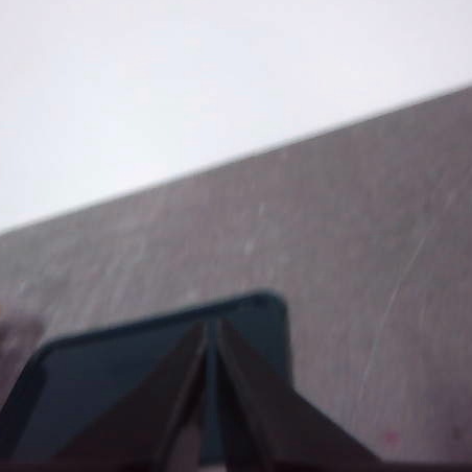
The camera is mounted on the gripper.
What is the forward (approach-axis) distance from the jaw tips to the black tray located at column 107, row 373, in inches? That'd be 9.7 in.
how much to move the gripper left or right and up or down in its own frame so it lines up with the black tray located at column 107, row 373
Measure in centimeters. It's 9.3 cm left and 21.4 cm down.
